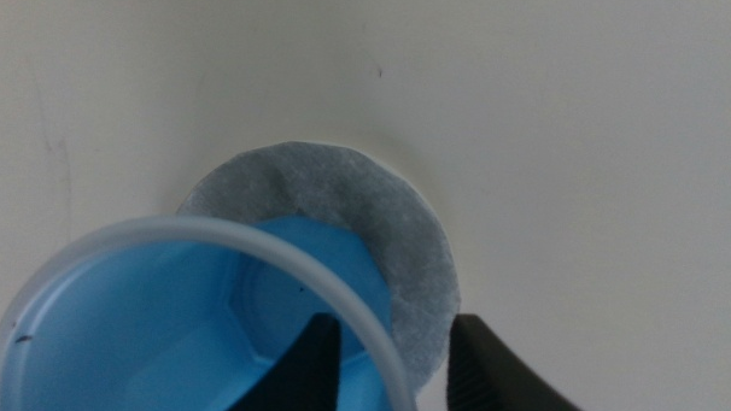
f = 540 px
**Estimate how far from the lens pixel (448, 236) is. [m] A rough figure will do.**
0.15 m.

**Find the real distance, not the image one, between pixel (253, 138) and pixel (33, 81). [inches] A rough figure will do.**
I get 3 in.

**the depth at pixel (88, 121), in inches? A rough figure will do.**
The camera is 7 in from pixel (88, 121).

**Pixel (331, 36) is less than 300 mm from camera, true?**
yes

